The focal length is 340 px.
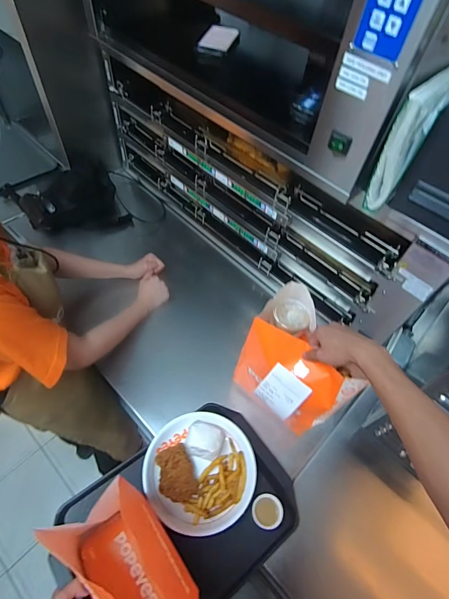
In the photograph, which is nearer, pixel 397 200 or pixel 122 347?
pixel 397 200

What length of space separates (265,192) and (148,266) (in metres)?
0.38

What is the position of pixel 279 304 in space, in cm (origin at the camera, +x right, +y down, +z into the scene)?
(10.9, 1.0, 67.3)

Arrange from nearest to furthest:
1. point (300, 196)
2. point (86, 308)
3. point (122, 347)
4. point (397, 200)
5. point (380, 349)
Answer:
point (380, 349) → point (397, 200) → point (300, 196) → point (122, 347) → point (86, 308)

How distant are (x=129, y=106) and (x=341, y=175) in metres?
0.75

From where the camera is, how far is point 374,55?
0.45m

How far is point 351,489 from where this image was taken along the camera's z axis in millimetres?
1135

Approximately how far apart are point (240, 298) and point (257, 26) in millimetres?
744

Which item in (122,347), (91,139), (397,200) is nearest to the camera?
(397,200)

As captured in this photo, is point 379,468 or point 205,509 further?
point 379,468

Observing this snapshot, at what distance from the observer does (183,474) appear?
0.65 meters

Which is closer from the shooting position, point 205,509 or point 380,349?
point 380,349

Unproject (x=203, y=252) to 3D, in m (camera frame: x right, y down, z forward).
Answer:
(-0.068, -0.155, 1.124)

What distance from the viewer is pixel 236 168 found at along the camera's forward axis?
822mm

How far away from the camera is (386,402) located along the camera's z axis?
1.476ft

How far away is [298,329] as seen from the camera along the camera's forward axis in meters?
0.66

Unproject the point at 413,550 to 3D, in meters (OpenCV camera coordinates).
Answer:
(0.534, 0.711, 0.956)

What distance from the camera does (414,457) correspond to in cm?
40.0

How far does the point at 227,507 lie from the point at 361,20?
0.81 metres

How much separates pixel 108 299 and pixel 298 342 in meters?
0.62

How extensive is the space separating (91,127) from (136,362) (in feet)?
2.54

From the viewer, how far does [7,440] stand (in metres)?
1.40

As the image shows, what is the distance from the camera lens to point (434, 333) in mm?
1003
